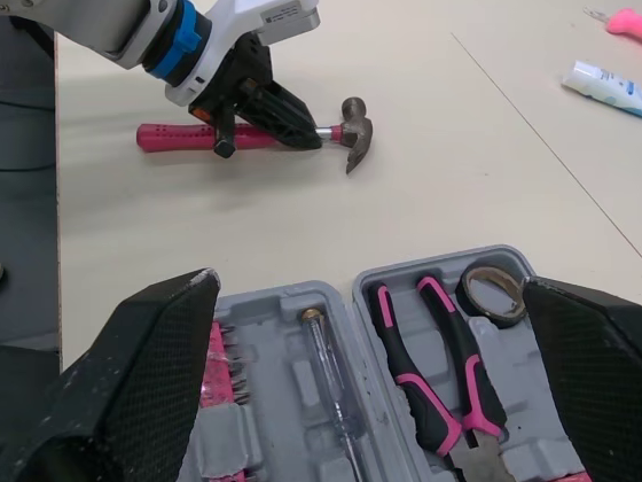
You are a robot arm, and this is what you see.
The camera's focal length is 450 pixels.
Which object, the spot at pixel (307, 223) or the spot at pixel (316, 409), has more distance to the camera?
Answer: spot at pixel (307, 223)
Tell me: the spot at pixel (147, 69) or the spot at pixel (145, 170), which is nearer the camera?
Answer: spot at pixel (147, 69)
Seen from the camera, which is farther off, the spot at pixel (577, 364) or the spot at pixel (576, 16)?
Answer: spot at pixel (576, 16)
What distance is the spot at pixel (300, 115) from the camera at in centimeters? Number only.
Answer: 33.5
